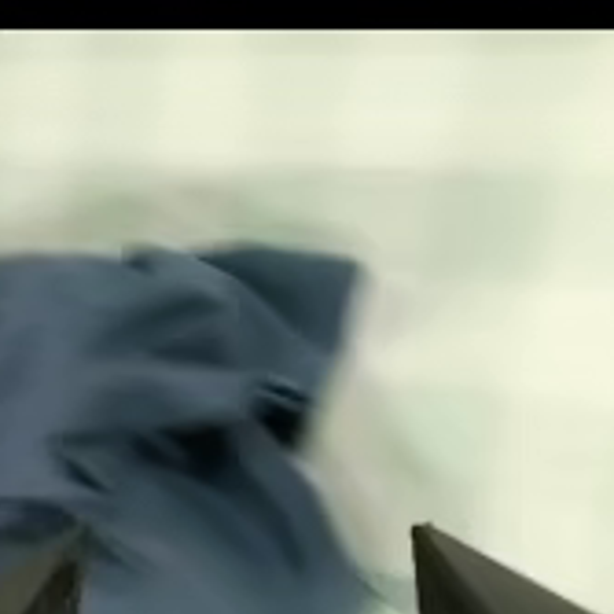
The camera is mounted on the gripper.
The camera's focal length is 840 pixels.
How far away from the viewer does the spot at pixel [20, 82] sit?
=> 36.0 centimeters
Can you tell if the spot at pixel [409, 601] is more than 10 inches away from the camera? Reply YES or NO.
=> YES
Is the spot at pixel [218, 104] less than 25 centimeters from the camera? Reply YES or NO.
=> NO
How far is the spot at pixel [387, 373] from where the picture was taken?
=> 31.6 centimeters
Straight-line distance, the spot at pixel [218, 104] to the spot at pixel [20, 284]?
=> 10.6 centimeters
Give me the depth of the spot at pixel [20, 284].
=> 33.3 centimeters
